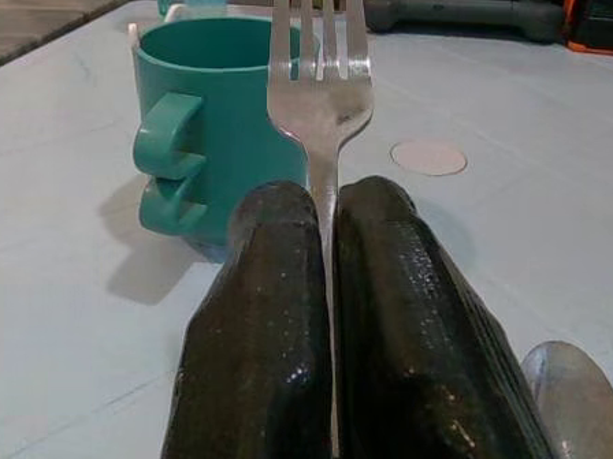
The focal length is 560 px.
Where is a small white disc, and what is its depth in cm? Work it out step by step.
Position in the image: (427, 156)
Endpoints: (390, 157), (465, 157)
Apparent size = 465 - 390 = 75 px
Real size ≈ 4.6 cm
Depth = focal length × real size / apparent size = 560 × 4.6 / 75 = 34.3 cm
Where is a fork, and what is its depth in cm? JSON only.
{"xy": [319, 78], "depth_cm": 12.9}
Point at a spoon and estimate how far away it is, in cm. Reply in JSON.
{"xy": [583, 421], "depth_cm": 15.4}
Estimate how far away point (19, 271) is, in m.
0.241
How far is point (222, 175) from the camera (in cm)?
21.7
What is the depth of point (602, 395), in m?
0.159
